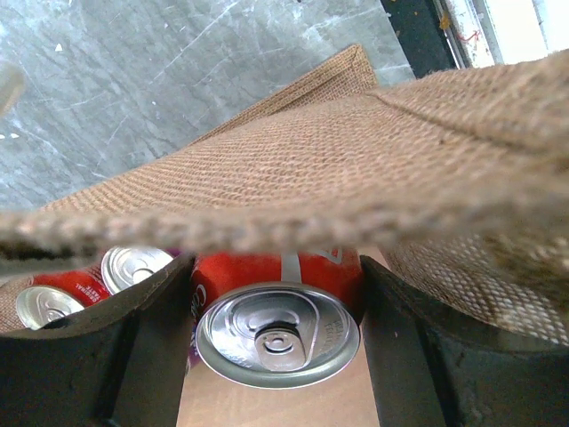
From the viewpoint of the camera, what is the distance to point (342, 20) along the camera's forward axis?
0.228m

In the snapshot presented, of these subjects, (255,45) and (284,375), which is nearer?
(284,375)

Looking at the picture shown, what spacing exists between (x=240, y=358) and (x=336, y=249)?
0.163ft

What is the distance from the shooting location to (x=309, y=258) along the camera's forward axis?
4.21 inches

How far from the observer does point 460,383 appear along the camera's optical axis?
6.5 cm

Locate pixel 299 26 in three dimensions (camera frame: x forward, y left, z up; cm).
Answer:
(23.3, -1.0, 12.7)

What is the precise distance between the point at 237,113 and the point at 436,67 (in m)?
0.146

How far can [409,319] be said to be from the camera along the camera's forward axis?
0.281 feet

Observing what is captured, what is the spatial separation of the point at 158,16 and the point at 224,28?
4.7cm

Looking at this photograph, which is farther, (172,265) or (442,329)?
(172,265)

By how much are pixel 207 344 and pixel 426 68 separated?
0.750 ft

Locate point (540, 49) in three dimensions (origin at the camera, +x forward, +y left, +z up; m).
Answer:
(0.220, -0.164, 0.106)

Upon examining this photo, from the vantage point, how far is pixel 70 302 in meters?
0.219

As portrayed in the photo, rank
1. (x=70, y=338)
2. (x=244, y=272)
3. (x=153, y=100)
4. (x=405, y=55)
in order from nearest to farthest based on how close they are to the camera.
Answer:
(x=70, y=338)
(x=244, y=272)
(x=405, y=55)
(x=153, y=100)

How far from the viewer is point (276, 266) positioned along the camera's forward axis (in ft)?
0.345

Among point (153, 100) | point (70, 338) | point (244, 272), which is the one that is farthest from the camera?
point (153, 100)

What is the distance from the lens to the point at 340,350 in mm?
120

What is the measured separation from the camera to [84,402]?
66mm

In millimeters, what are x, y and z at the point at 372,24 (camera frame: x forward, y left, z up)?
(227, -58, 126)

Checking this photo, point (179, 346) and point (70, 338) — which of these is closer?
point (70, 338)

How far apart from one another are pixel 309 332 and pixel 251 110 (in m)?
0.191

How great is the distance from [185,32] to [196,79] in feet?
0.104

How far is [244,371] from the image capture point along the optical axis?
12.0cm
